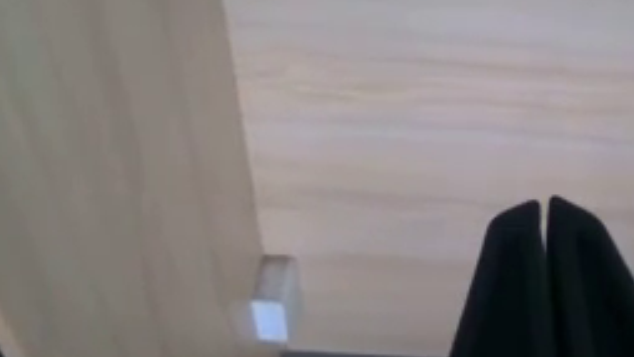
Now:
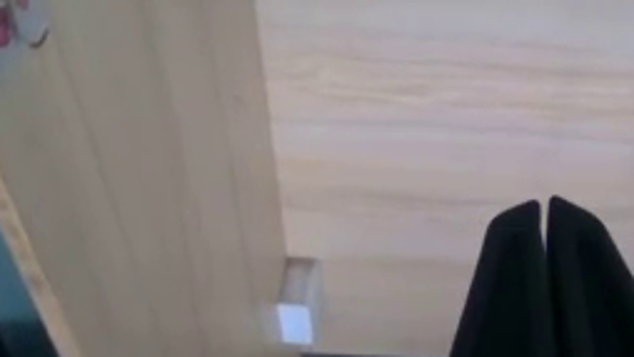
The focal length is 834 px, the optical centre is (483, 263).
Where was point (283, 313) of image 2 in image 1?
[257, 310]
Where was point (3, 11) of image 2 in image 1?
out of view
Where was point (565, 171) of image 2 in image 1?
[536, 169]
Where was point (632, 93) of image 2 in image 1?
[603, 92]
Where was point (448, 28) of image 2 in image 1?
[416, 26]
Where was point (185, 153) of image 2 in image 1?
[142, 149]
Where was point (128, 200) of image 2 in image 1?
[75, 195]
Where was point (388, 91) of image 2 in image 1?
[358, 89]
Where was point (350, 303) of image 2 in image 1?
[328, 301]
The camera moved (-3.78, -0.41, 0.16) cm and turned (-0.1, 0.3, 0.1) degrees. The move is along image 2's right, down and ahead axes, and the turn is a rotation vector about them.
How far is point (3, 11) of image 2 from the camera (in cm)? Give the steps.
Same point in image 1: out of view, so can't triangulate
Depth by eye ~ 36.1 cm
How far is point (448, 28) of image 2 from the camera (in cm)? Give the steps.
Same point in image 1: (416, 26)
Lens distortion: small
With the camera's turn undone = (416, 26) rotated by (0.1, -0.3, -0.1) degrees = (411, 24)
Shift in x = 411 - 448 = -37 px
Pixels from centre = 411 - 483 = -72 px
Depth = (focal length * move right - pixels from centre * move ahead) / shift = (834 * (-3.78) - (-72) * 0.16) / (-37) = (-3152.52 - (-11.52)) / (-37) = -3141 / (-37) = 84.9 cm
